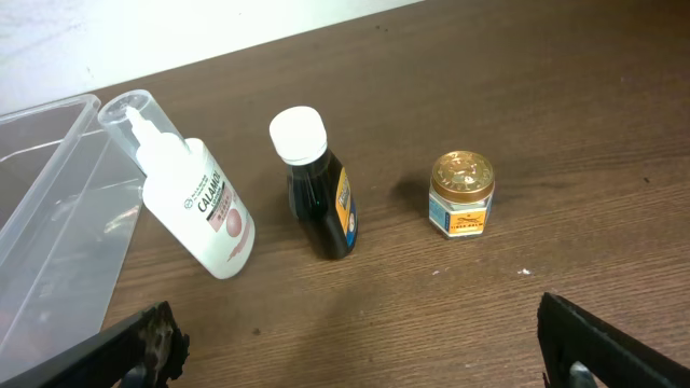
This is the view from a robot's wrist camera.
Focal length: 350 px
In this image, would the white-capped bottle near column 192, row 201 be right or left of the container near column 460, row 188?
left

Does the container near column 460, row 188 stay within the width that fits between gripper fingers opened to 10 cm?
Yes.

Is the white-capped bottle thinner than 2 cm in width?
No.

